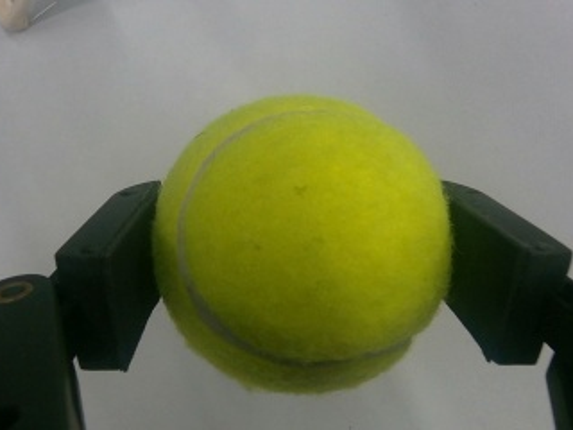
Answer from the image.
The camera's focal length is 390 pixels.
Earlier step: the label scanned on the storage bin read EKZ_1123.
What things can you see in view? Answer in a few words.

Tennis ball, gripper fingers, pale surface, small beige object

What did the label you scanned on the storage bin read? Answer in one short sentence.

The storage bin's label read EKZ_1123.

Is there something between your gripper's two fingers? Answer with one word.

Yes

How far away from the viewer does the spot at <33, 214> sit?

17.6 centimeters

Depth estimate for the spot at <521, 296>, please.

7.4 centimeters

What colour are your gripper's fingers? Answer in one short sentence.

My gripper's fingers are black.

